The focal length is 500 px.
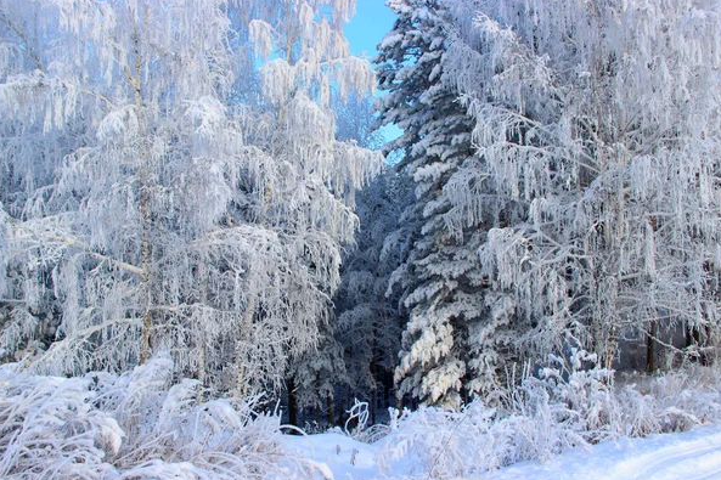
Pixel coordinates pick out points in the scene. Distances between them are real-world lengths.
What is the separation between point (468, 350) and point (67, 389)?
8.20 metres

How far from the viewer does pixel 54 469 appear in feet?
7.43

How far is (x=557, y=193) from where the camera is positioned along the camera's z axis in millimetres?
8552

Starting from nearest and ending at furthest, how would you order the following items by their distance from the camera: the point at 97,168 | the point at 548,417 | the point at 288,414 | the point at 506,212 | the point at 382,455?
1. the point at 382,455
2. the point at 548,417
3. the point at 97,168
4. the point at 506,212
5. the point at 288,414

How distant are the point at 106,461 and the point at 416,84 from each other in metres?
10.1

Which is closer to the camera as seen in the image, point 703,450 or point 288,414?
point 703,450

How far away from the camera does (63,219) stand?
7183 millimetres

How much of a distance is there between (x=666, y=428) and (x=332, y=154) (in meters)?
6.33

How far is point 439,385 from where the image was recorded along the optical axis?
9116 millimetres

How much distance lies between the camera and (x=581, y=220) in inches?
298

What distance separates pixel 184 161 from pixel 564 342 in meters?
6.86

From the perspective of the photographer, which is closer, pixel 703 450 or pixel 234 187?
pixel 703 450

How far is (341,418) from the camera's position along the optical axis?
17710mm

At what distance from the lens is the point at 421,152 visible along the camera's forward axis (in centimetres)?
1029

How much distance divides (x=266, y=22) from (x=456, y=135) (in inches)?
163

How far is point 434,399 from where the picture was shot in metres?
9.09

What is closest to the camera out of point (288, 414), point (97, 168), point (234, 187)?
point (97, 168)

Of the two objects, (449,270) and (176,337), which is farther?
(449,270)

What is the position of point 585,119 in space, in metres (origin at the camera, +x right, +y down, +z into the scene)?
(3.72, -1.99, 8.19)

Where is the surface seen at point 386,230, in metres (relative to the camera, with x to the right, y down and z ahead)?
(0.72, -0.27, 13.94)

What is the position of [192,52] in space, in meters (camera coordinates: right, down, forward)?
(-2.58, -2.88, 7.63)

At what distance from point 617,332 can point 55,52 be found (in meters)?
9.83

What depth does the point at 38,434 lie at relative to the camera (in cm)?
242
